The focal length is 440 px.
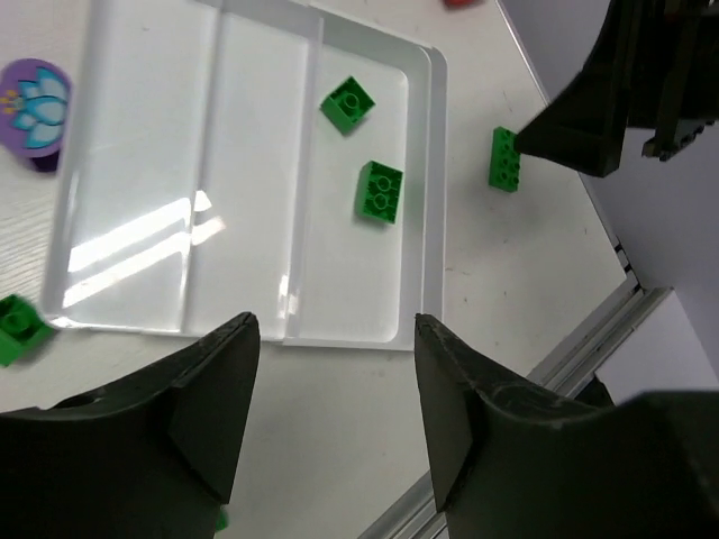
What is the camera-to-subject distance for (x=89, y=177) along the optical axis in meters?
0.302

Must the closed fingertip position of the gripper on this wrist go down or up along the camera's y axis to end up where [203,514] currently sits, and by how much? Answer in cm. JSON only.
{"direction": "down", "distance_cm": 3.6}

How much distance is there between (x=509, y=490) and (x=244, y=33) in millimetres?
391

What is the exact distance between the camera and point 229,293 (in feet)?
1.093

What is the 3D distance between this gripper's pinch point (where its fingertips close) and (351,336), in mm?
224

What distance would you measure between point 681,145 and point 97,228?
1.274 ft

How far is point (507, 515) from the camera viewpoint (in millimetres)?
66

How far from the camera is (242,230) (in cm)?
34.2

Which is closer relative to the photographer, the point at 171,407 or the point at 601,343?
the point at 171,407

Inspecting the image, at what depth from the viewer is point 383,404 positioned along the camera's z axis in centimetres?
38.1

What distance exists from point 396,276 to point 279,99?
0.180 metres

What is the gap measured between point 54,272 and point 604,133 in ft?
1.148

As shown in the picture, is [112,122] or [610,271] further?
[610,271]

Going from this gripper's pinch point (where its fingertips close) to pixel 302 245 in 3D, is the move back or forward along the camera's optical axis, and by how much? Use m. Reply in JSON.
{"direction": "forward", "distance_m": 0.208}

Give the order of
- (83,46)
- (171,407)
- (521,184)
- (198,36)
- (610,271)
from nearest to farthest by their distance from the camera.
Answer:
(171,407) → (83,46) → (198,36) → (521,184) → (610,271)

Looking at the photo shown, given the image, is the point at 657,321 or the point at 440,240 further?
the point at 657,321

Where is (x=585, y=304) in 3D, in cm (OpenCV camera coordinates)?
(26.8, 3.5, 50.0)

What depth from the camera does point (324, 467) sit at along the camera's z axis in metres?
0.353

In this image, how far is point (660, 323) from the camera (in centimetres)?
54.5

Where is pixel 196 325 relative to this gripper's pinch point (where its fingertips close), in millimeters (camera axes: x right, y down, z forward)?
(-108, 21, 172)

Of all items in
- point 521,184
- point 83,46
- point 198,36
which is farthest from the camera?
point 521,184

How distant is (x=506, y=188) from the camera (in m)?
0.458

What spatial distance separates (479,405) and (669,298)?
61.9 centimetres

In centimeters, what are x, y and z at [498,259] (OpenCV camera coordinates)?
(15.1, -1.4, 45.2)

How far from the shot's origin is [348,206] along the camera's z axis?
1.253 feet

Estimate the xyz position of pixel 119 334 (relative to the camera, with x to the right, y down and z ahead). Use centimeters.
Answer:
(-16.0, 4.2, 30.2)

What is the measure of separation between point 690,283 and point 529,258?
0.245 meters
